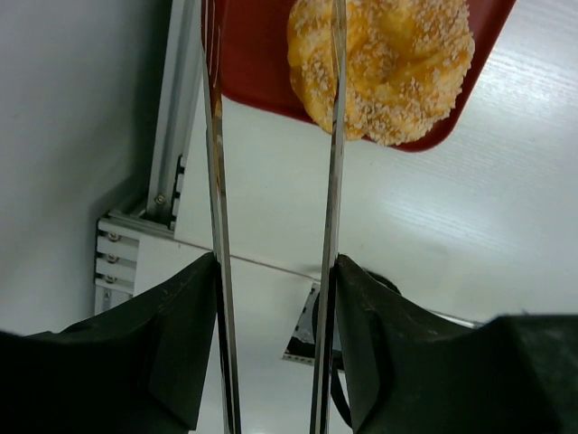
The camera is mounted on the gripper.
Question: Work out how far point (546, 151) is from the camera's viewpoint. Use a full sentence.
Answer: Along the camera's viewing axis, point (546, 151) is 0.324 metres out.

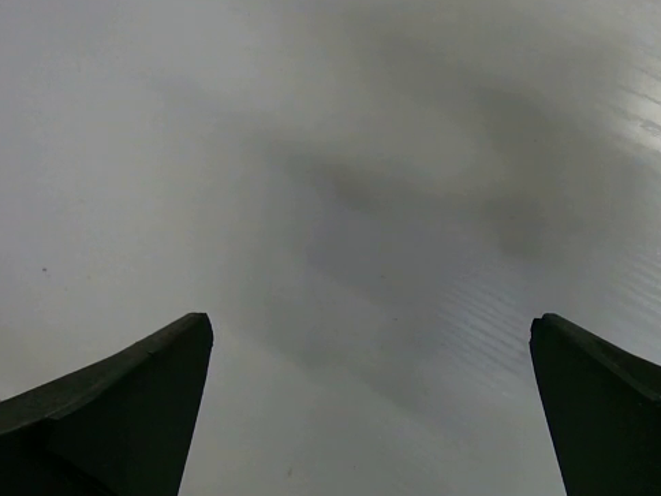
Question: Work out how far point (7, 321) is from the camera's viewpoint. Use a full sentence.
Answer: Along the camera's viewing axis, point (7, 321) is 0.315 metres out.

